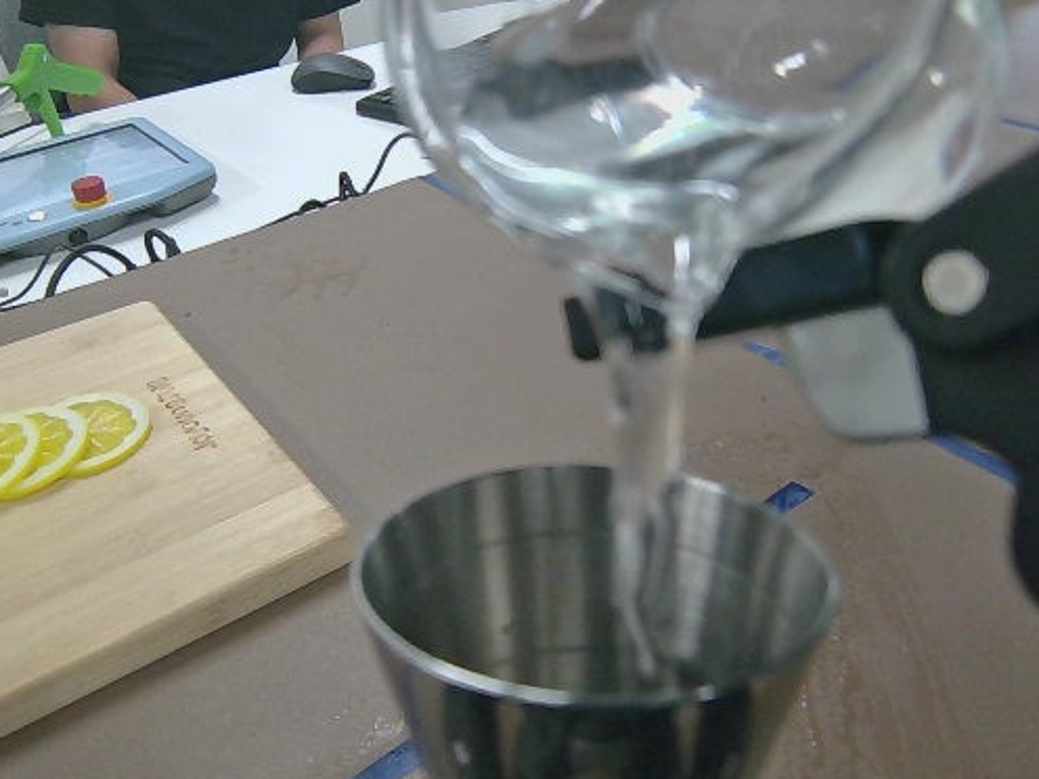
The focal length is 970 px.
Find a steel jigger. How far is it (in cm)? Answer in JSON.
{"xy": [598, 660], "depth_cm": 20.5}
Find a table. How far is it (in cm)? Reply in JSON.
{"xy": [285, 143], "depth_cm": 109.1}
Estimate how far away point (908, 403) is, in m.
0.09
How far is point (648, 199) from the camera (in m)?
0.09
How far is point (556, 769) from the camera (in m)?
0.14
